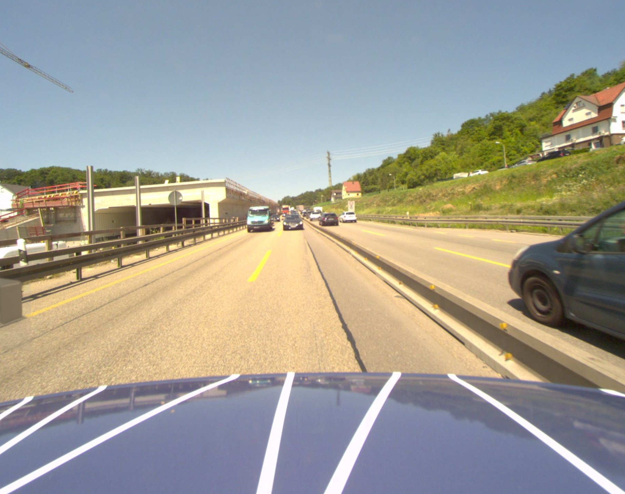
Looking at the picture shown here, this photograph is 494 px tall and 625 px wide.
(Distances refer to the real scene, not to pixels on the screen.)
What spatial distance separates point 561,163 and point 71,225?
210ft

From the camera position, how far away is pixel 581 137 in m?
59.3

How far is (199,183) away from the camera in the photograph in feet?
130

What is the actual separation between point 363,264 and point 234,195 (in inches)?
1517

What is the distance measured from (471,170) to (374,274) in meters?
80.5

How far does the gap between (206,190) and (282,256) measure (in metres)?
31.3

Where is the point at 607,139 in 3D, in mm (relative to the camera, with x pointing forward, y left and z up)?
(55422, -49853, 18499)

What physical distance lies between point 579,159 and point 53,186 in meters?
66.8

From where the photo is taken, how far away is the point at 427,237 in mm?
17651

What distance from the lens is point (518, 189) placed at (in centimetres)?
3937

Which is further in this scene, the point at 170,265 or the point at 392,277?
the point at 170,265

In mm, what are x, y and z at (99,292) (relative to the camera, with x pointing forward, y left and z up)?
(7250, 5087, -1069)

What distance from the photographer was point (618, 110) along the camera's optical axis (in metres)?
54.6

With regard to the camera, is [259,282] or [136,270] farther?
[136,270]

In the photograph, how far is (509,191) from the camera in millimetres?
41420

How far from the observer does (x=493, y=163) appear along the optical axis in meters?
78.9

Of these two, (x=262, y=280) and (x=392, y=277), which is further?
(x=262, y=280)

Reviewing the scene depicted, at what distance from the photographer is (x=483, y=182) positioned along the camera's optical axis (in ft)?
172

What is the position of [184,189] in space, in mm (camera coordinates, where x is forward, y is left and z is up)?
(39464, 16853, 7444)

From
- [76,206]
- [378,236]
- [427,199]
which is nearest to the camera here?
[378,236]

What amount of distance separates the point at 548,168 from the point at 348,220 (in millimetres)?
27431

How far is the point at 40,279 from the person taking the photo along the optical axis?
6411 millimetres

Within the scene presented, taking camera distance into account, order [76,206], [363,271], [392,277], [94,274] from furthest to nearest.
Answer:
[76,206]
[94,274]
[363,271]
[392,277]
